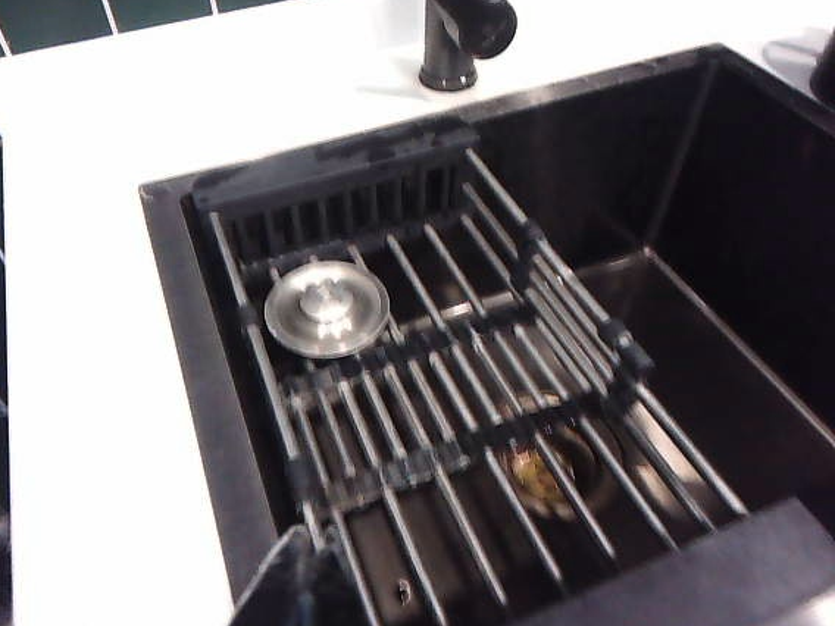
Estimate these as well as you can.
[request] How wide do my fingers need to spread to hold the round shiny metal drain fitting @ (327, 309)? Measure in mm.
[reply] 85 millimetres.
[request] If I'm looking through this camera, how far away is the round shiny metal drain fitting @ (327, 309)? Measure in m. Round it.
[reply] 0.45 metres.
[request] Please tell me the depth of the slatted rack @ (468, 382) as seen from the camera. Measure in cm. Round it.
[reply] 43 centimetres.
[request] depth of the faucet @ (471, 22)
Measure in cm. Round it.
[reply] 45 centimetres.
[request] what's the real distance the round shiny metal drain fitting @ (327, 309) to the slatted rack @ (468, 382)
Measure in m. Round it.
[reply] 0.11 metres.
